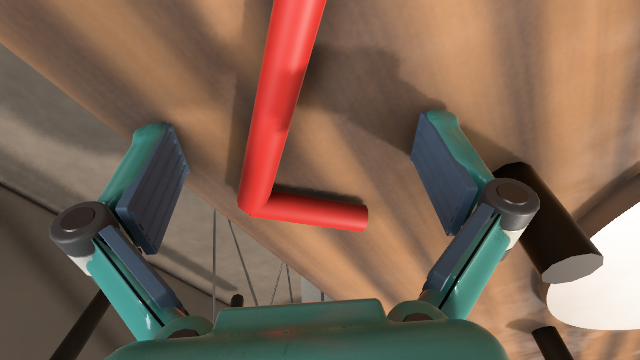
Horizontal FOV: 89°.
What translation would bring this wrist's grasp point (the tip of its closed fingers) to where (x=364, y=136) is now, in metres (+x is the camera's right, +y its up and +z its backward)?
(0.027, 0.002, 0.000)

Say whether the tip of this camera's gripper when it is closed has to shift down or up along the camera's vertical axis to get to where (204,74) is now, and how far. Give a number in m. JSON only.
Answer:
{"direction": "up", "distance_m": 0.020}

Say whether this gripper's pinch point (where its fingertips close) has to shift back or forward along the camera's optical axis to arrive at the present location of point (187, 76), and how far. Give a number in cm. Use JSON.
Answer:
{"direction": "back", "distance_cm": 2.2}

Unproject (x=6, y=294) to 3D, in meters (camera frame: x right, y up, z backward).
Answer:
(-0.992, -0.362, -1.028)

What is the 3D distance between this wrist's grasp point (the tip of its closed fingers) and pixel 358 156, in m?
0.027

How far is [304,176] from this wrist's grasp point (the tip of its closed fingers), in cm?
2.1

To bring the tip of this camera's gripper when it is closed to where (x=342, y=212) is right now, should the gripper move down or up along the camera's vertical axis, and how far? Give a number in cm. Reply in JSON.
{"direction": "down", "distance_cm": 3.2}

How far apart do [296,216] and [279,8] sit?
0.087 m

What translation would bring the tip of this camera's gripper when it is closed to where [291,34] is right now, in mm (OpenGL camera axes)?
(1, 24, 45)

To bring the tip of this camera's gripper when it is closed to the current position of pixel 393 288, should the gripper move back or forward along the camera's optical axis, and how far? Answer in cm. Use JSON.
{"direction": "forward", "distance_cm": 9.6}

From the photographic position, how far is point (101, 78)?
0.365ft

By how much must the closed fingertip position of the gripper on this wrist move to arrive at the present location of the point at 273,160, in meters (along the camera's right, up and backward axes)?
(-0.009, -0.009, 0.011)

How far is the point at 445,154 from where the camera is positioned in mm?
109

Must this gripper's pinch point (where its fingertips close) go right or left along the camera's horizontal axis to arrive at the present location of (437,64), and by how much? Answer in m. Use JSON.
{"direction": "right", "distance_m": 0.050}

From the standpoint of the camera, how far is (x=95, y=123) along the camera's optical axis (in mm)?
1009

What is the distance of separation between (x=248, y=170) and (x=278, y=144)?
0.060ft

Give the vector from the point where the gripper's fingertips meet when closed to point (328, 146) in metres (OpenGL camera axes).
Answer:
(0.012, -0.002, -0.003)

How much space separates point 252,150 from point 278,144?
10 mm

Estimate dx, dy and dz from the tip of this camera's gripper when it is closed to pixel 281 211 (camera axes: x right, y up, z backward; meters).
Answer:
(-0.009, -0.031, -0.011)

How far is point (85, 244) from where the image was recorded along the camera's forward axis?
8.7 centimetres
